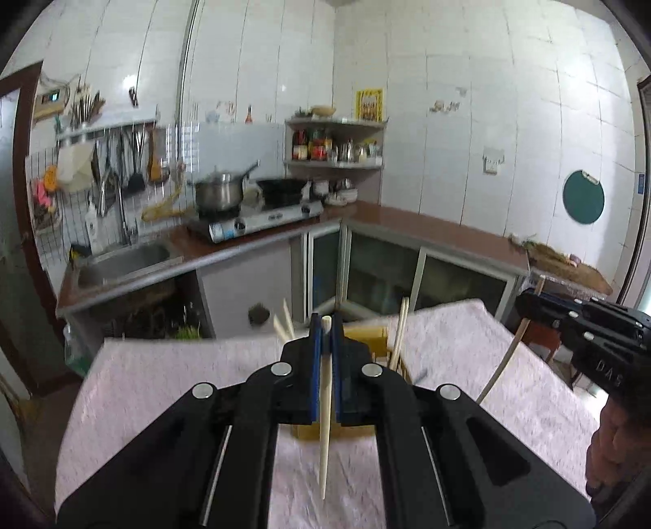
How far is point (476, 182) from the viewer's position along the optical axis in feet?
4.671

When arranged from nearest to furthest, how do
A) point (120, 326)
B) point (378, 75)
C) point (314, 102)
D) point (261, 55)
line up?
1. point (120, 326)
2. point (261, 55)
3. point (378, 75)
4. point (314, 102)

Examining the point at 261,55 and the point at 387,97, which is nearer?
the point at 261,55

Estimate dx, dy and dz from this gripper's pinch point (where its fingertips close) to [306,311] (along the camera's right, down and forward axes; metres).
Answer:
(-0.116, 0.287, 1.420)

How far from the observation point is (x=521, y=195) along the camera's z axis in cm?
123.0

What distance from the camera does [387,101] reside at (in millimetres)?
1639

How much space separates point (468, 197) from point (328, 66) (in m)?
1.646

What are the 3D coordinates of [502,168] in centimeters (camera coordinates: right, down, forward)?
(116.1, -60.1, 126.7)

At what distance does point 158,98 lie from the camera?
941mm

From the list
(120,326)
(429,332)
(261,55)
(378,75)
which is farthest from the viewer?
(378,75)

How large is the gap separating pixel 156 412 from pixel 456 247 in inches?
51.10

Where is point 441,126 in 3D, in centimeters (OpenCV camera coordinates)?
(81.9, -93.6, 145.1)

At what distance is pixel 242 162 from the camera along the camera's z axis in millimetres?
1528

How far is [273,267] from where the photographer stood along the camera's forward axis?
1.318 m

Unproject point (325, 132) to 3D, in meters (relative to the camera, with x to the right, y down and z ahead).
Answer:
(0.004, -0.987, 1.767)

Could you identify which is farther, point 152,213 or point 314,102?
point 314,102

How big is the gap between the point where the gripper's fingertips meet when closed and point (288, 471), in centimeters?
30.4

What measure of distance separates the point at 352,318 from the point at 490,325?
121.4 cm

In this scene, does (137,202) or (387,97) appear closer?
(137,202)

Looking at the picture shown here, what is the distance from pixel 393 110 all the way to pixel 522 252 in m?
1.364

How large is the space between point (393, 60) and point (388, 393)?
86.24 inches

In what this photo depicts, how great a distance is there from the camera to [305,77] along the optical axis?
1.645 m

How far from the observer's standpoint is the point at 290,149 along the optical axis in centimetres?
179.1

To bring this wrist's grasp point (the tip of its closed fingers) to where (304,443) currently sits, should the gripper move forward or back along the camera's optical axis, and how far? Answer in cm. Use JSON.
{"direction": "forward", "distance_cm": 18.1}

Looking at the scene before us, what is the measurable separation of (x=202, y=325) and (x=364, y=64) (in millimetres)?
2232

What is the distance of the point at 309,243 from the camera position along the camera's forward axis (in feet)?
4.543

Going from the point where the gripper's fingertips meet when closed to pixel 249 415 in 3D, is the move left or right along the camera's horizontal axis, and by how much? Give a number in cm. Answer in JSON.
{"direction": "left", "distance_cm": 2.0}
